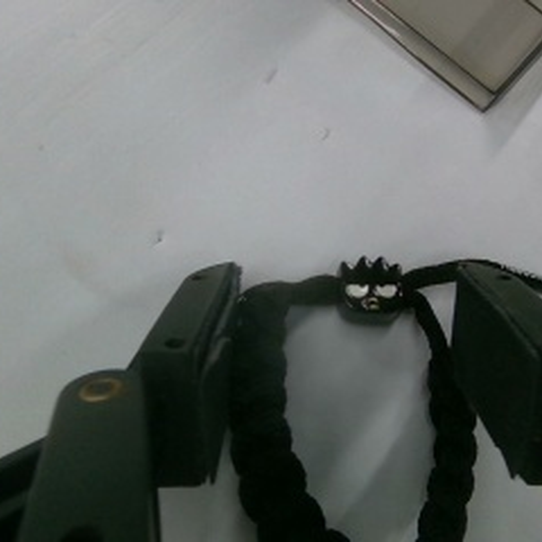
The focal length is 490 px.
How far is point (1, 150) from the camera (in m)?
0.115
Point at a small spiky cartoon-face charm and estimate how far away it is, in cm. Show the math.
Pixel: (371, 278)
Edge pixels: (344, 290), (400, 290)
Apparent size = 400 - 344 = 56 px
Physical size ≈ 1.3 cm
Distance = focal length × physical size / apparent size = 490 × 1.3 / 56 = 11.4 cm
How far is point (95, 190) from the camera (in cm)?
11.6
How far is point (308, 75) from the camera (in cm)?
13.3
